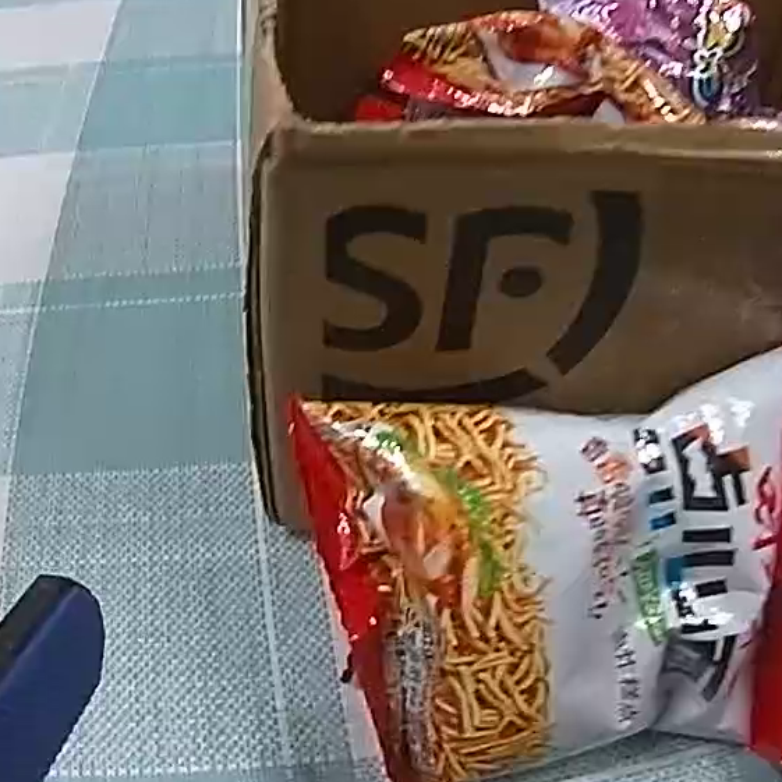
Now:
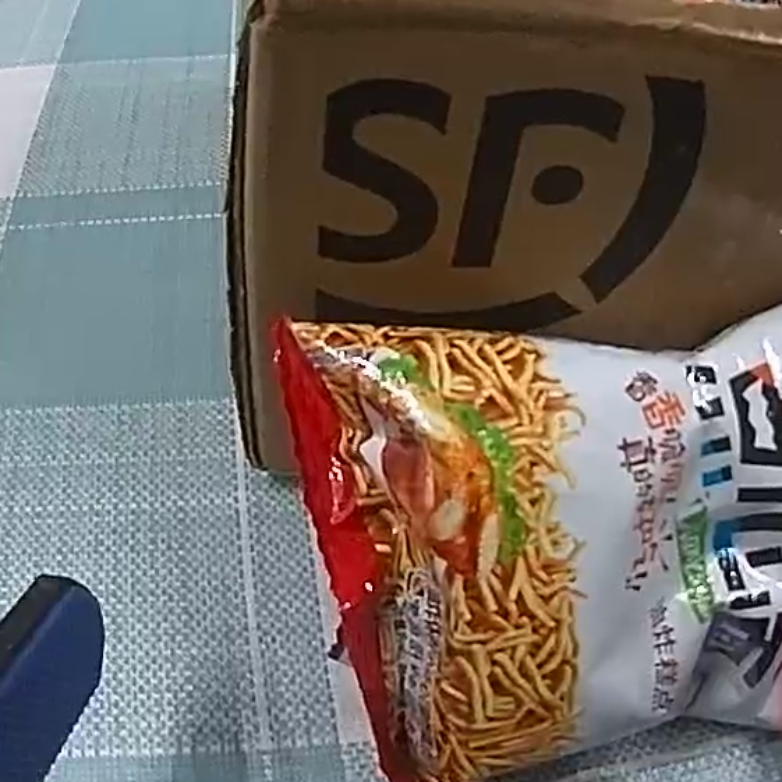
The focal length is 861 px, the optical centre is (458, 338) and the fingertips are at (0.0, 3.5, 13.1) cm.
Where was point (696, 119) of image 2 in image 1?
[635, 222]
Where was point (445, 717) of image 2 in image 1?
[439, 729]
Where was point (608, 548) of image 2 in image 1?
[571, 583]
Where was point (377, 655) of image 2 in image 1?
[381, 680]
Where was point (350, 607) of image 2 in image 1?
[358, 638]
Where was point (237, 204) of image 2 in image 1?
[254, 305]
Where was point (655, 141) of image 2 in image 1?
[601, 242]
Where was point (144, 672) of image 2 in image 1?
[179, 701]
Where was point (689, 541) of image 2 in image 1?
[643, 576]
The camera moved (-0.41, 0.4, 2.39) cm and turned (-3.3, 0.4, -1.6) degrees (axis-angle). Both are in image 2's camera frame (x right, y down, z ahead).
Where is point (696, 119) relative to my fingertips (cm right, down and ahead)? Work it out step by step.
In image 1: (635, 222)
Lens distortion: too large to triangulate
Depth ≈ 11.3 cm
Right of the camera ≈ 3.3 cm
Down from the camera ≈ -3.0 cm
From the fingertips = (right, down, depth) - fingertips = (3.3, -3.0, 11.3) - (0.0, 3.5, 13.1) = (3.3, -6.5, -1.8) cm
Between the fingers? no
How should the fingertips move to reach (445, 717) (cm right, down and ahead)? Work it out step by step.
In image 1: (439, 729)
Lens distortion: too large to triangulate
Depth ≈ 11.2 cm
Right of the camera ≈ -0.2 cm
Down from the camera ≈ 5.3 cm
From the fingertips = (right, down, depth) - fingertips = (-0.2, 5.3, 11.2) - (0.0, 3.5, 13.1) = (-0.2, 1.8, -1.9) cm
Between the fingers? maybe
